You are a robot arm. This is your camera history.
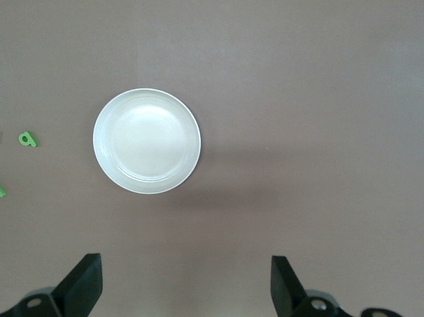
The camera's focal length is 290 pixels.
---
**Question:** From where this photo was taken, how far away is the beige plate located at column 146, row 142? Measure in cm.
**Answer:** 54.9 cm

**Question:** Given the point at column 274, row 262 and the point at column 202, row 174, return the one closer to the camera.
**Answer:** the point at column 274, row 262

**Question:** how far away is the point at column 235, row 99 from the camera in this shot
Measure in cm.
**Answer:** 54.0 cm

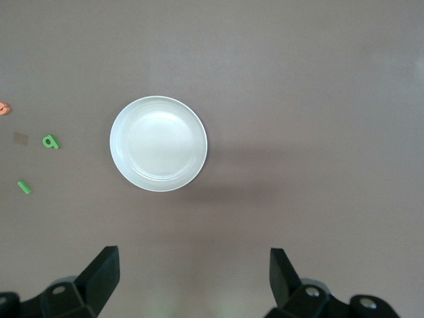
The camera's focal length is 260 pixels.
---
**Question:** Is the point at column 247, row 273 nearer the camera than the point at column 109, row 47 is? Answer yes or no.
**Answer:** no

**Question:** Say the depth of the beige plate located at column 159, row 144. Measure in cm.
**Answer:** 54.2 cm

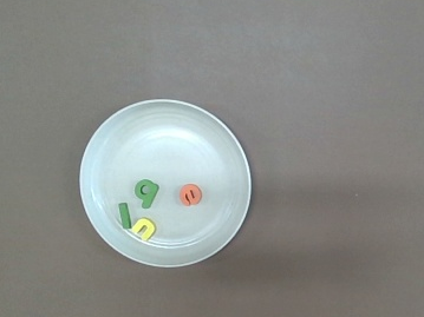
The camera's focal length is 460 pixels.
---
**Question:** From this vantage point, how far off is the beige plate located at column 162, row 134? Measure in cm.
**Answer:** 55.2 cm

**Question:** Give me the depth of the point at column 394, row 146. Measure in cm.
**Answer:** 52.7 cm

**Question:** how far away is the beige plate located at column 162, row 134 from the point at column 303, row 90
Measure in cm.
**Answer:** 17.3 cm

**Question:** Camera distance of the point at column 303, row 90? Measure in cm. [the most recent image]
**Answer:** 53.2 cm

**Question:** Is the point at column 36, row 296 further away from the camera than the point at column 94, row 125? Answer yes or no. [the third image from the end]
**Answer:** no

